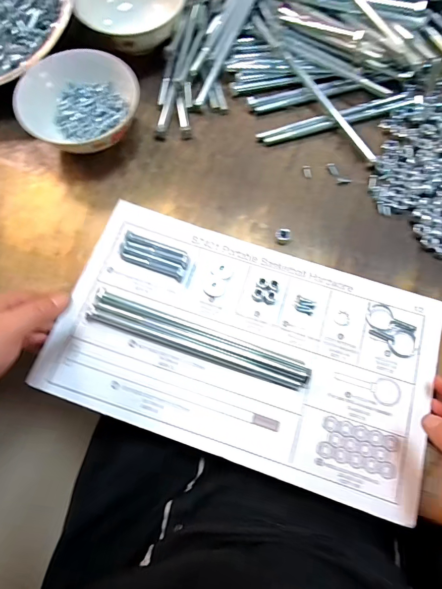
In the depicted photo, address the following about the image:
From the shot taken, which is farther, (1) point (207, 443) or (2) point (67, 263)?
(2) point (67, 263)

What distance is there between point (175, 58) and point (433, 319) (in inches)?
17.85

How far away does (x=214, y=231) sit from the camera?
431 mm

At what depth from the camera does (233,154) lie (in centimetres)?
46.9

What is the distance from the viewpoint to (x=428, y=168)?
45.0cm

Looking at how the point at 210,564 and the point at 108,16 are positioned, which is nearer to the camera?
the point at 210,564

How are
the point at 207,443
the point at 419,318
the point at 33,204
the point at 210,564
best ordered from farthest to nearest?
the point at 33,204 → the point at 419,318 → the point at 207,443 → the point at 210,564

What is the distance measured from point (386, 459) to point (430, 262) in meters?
0.224

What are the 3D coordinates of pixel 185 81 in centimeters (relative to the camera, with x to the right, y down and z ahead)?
(-4.6, -27.9, 48.5)

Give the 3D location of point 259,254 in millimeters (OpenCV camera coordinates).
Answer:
(44, -45, 421)

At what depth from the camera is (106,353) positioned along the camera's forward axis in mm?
374

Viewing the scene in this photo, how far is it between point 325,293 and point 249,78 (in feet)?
1.009

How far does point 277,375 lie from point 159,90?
395 mm

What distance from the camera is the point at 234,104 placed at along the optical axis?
1.606 ft

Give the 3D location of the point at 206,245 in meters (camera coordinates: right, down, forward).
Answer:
(-0.017, -0.056, 0.422)

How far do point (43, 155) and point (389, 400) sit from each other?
489 mm

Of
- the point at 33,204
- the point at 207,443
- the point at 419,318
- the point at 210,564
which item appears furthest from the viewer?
the point at 33,204

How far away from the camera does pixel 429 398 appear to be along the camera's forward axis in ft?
1.213

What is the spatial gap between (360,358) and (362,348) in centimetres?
1.1

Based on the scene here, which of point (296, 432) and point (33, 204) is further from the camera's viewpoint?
point (33, 204)

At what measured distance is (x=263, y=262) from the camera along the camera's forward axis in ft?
1.371

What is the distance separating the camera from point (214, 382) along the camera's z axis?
1.221ft

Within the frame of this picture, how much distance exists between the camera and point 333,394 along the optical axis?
374 millimetres
